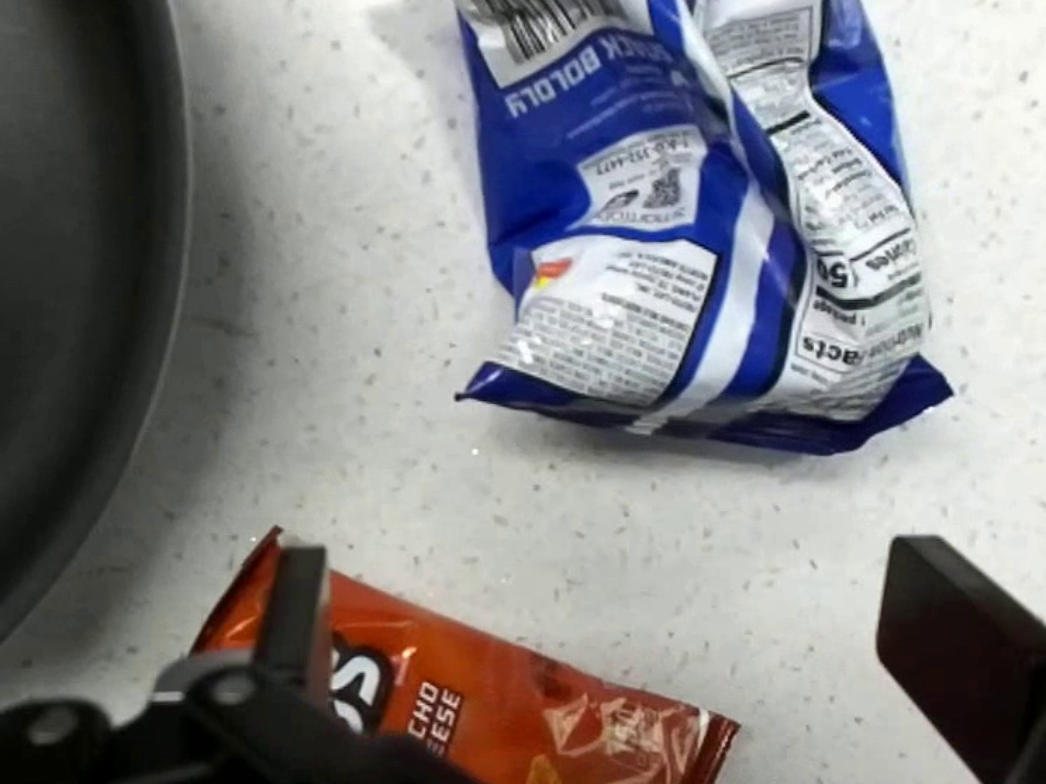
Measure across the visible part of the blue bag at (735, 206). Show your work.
True size ~ 10.0 cm
Endpoints: (484, 221), (910, 196)
Size in pixels = sqrt((910 - 484)**2 + (221 - 196)**2) = 427 px
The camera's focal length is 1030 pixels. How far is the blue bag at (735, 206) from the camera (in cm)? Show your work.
Depth = focal length * true size / size in pixels = 1030 * 10.0 / 427 = 24.1 cm
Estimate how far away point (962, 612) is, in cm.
13.6
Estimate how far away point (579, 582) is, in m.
0.291
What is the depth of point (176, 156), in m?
0.200
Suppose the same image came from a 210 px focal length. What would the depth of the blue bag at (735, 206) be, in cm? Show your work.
Depth = focal length * true size / size in pixels = 210 * 10.0 / 427 = 4.9 cm
